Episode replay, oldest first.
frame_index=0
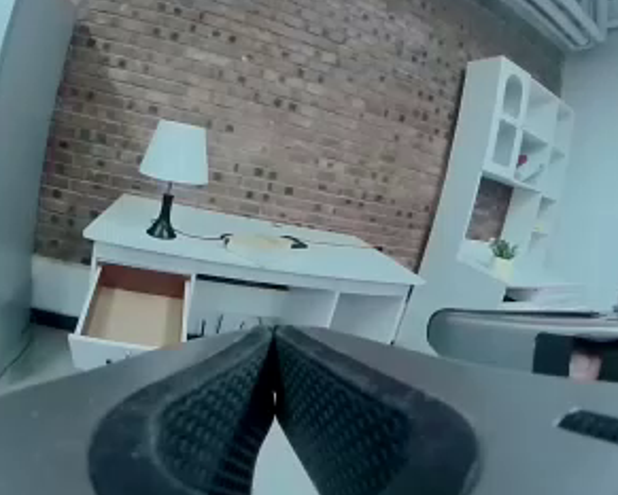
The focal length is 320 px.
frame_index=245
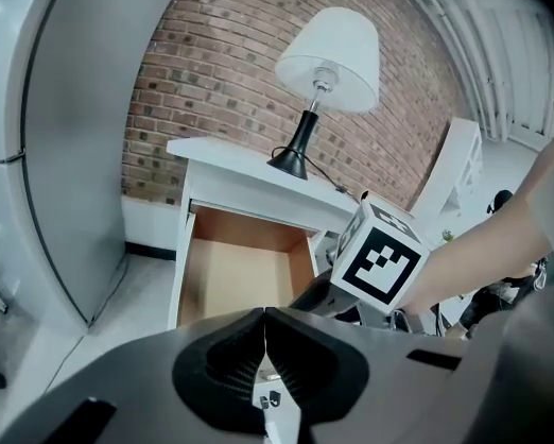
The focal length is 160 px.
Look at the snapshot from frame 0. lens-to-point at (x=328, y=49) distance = 1.4 m
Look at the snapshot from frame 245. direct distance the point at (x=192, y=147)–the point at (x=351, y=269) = 0.2 m
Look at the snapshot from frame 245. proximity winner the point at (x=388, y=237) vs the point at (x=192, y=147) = the point at (x=388, y=237)
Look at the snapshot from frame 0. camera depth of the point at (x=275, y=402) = 0.1 m
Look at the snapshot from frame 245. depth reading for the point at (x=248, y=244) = 0.4 m
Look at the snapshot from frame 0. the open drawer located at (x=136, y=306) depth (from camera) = 1.0 m
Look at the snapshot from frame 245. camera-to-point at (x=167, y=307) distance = 0.6 m
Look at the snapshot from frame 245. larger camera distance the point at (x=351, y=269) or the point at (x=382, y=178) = the point at (x=382, y=178)
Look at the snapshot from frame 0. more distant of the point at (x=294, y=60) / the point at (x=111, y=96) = the point at (x=294, y=60)
